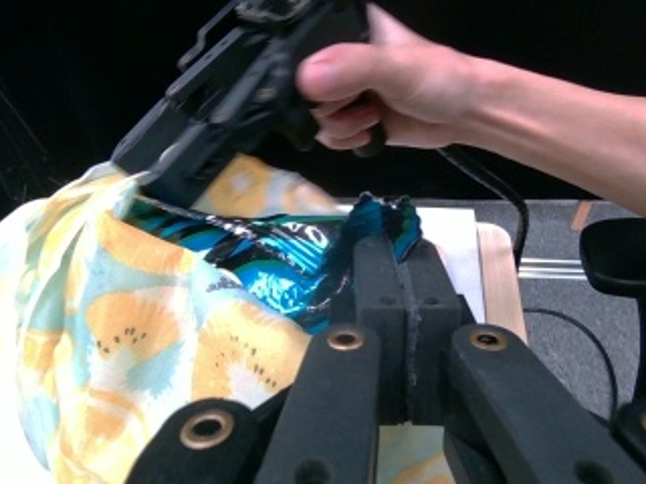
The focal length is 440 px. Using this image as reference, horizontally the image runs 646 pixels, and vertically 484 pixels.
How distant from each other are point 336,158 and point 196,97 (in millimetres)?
1164

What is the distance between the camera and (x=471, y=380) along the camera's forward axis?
6.4 cm

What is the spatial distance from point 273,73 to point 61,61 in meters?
1.423

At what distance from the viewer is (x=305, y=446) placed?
0.052m

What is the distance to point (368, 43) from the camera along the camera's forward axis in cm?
20.8

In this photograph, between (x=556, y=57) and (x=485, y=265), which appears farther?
(x=556, y=57)

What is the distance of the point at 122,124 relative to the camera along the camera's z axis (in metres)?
1.427

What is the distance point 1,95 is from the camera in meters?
1.228

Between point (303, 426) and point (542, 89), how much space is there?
0.239 metres

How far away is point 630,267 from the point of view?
345 millimetres

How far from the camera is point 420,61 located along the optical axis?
20.6 cm

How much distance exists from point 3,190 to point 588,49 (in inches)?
66.07

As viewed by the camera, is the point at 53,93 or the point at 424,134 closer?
the point at 424,134

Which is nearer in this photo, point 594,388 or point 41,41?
point 594,388

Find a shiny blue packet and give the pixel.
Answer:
(273, 265)

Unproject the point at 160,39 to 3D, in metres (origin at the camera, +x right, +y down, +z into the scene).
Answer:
(-0.444, -0.559, 1.229)

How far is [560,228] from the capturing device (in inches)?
56.41

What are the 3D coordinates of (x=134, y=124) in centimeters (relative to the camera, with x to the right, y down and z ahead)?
(-59.5, -37.4, 142.3)
